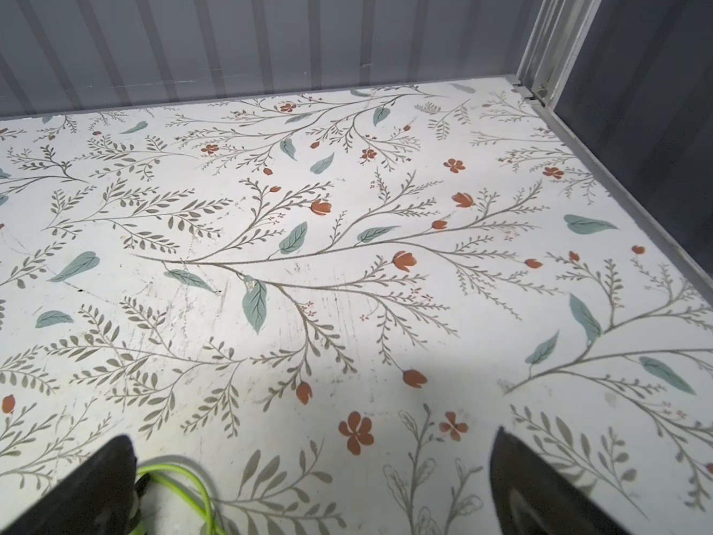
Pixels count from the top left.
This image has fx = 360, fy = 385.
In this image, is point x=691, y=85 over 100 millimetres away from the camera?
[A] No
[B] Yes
[B]
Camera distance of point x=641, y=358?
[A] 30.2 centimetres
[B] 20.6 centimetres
[B]
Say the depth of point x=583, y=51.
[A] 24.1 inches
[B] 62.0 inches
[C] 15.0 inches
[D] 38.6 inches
[C]
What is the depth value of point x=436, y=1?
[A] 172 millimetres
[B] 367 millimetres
[B]
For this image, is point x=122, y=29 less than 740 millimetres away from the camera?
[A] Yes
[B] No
[A]
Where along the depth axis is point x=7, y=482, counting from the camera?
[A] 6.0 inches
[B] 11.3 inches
[A]
